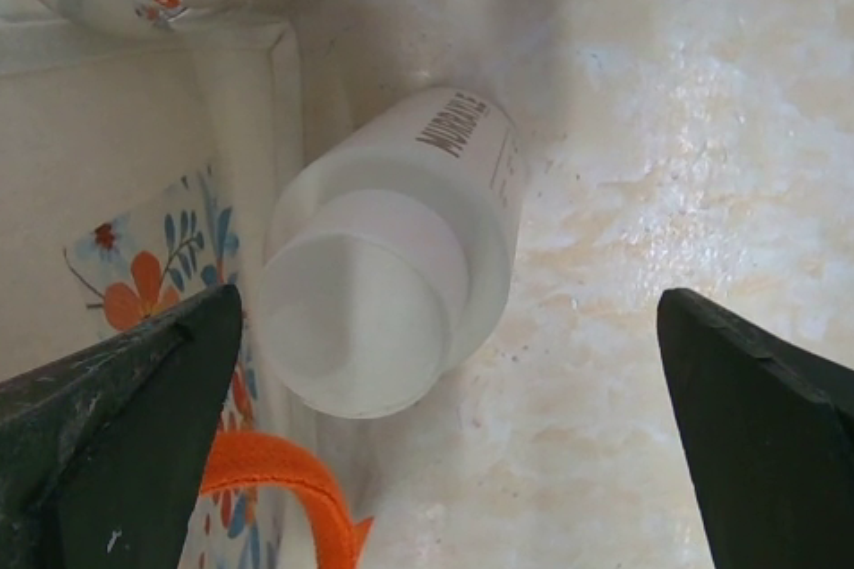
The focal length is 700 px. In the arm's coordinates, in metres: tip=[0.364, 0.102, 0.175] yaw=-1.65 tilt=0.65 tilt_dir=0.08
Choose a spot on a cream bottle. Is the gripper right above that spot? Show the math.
Cream bottle: at (392, 280)
Going straight down, the gripper lands at: (460, 262)
Error right in the picture ≈ -0.014 m
Error up in the picture ≈ 0.000 m
Picture right, in the arm's axes = (cos(yaw), sin(yaw)) = (cos(-1.65), sin(-1.65)) = (-0.079, -0.997)
Picture up, in the arm's axes = (-sin(yaw), cos(yaw)) = (0.997, -0.079)
Move = error right * picture right + error up * picture up = -0.014 * (-0.079, -0.997) + 0.000 * (0.997, -0.079) = (0.001, 0.014) m
New position = tip + move = (0.364, 0.102) + (0.001, 0.014) = (0.365, 0.116) m
Distance to move = sqrt(0.001^2 + 0.014^2) = 0.014 m
Lined up (within 0.02 m)? 0.014 < 0.02, so yes
